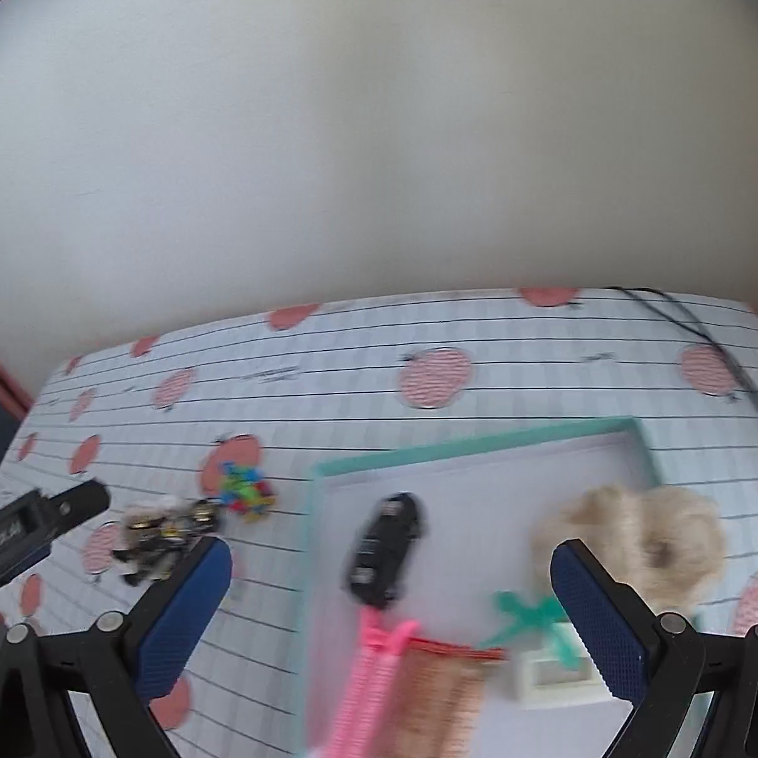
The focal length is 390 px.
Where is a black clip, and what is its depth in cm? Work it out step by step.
Position in the image: (388, 549)
Opposite edges: (363, 605), (406, 492)
Size in pixels = sqrt((406 - 363)^2 + (605 - 492)^2) = 121 px
Real size ≈ 7.4 cm
Distance = focal length * real size / size in pixels = 390 * 7.4 / 121 = 23.9 cm
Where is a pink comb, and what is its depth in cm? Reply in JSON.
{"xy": [369, 681], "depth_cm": 17.9}
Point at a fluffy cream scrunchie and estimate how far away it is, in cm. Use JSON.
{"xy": [645, 543], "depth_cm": 16.8}
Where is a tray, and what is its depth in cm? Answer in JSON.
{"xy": [319, 487], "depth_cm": 27.0}
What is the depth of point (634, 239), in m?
0.33
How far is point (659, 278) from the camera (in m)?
0.35
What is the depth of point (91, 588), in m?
0.29
